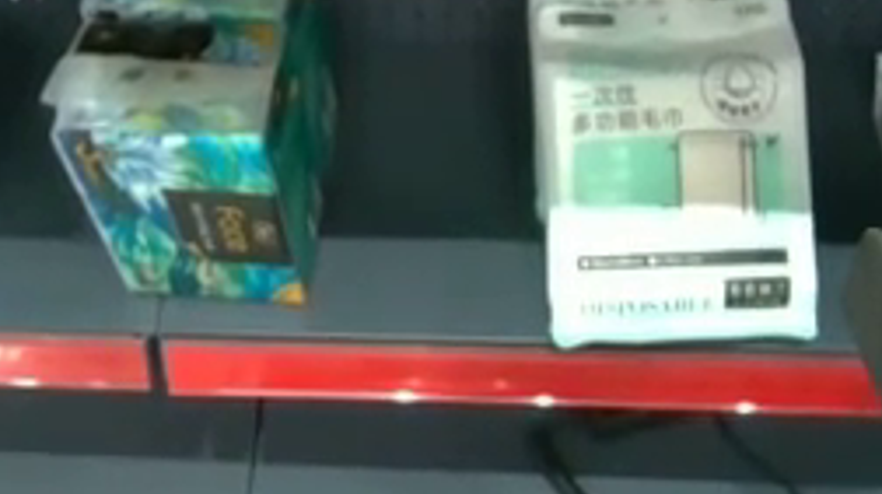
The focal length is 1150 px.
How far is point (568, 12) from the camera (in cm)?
79.7
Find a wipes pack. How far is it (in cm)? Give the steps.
Position in the image: (666, 57)
Opposite edges: (539, 158), (805, 149)
Apparent size = sqrt((805 - 539)^2 + (158 - 149)^2) = 266 px
Real size ≈ 17.2 cm
Distance from the camera = focal length * real size / apparent size = 1150 * 17.2 / 266 = 74.4 cm
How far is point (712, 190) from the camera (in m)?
0.745
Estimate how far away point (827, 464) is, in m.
1.095
